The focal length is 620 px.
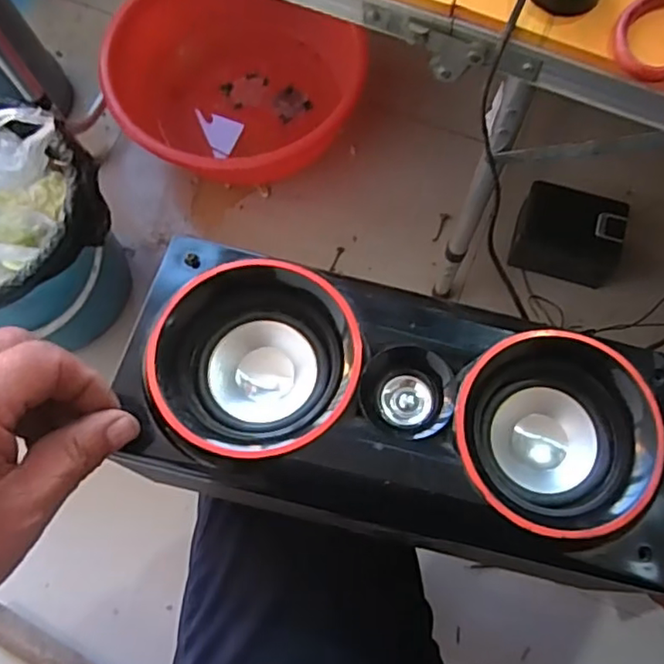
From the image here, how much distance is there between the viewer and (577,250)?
833mm

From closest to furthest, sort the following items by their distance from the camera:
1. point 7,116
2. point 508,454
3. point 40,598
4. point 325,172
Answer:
point 508,454 → point 7,116 → point 40,598 → point 325,172

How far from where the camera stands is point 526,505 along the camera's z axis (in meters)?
0.287

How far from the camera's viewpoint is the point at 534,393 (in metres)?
0.310

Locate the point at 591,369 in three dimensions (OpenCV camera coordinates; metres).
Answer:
(0.130, 0.019, 0.298)

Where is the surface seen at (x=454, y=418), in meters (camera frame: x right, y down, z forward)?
(0.058, 0.041, 0.285)

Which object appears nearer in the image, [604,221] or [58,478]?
[58,478]

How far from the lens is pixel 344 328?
304 mm

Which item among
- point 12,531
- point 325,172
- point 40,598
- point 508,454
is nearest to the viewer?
point 12,531

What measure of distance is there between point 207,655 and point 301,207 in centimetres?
70.6

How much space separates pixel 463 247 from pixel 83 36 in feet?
2.545

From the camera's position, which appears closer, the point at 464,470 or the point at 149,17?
the point at 464,470

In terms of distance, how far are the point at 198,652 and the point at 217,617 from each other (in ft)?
0.082

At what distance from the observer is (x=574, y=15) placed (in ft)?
1.294

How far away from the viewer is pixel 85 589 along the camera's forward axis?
82.6cm

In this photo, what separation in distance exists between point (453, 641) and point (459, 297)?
0.476m

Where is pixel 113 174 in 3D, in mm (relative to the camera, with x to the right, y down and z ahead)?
(-342, -248, 1025)

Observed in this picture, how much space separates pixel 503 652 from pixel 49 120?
0.807 metres

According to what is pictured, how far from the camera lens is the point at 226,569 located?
0.391 metres

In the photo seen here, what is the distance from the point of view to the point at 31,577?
822 millimetres

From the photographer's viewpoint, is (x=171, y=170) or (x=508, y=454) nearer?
(x=508, y=454)

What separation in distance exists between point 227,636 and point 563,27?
43.7 centimetres

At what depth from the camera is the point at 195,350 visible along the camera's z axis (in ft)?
1.053
